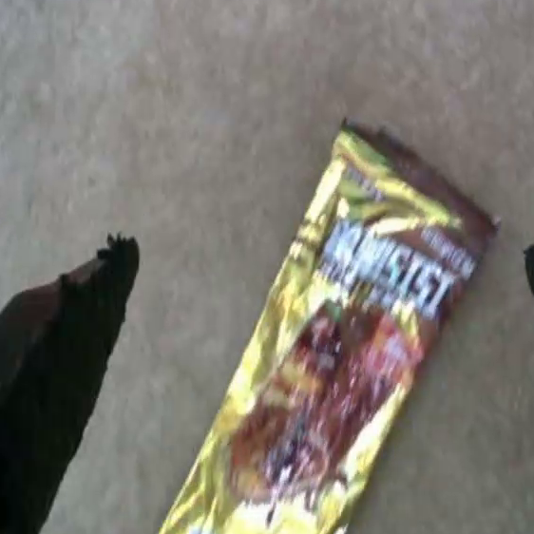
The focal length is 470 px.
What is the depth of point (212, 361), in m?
0.240
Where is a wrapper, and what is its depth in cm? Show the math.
Position in the image: (333, 358)
Opposite edges: (253, 335), (403, 403)
Span in pixels = sqrt((403 - 253)^2 + (403 - 335)^2) = 165 px
True span: about 7.3 cm
Depth = focal length * true span / span in pixels = 470 * 7.3 / 165 = 20.8 cm
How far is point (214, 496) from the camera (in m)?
0.219
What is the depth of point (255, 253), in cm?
23.9
